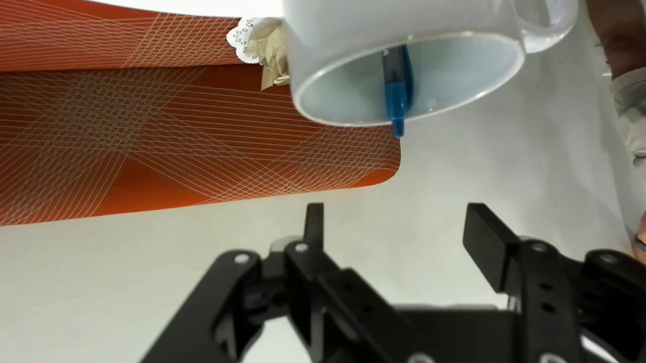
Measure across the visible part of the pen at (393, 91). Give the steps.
Physical size ≈ 1.4 cm
Edges: (384, 92), (412, 90)
Size in the image = √((412 − 384)² + (92 − 90)²) = 28 px
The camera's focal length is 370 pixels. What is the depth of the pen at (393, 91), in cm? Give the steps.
Distance from the camera = focal length × physical size / size in the image = 370 × 1.4 / 28 = 18.5 cm
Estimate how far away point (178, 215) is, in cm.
107.9
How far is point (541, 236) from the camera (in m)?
1.23
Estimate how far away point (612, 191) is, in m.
1.28
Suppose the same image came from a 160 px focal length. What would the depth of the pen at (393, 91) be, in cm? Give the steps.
Distance from the camera = focal length × physical size / size in the image = 160 × 1.4 / 28 = 8.0 cm
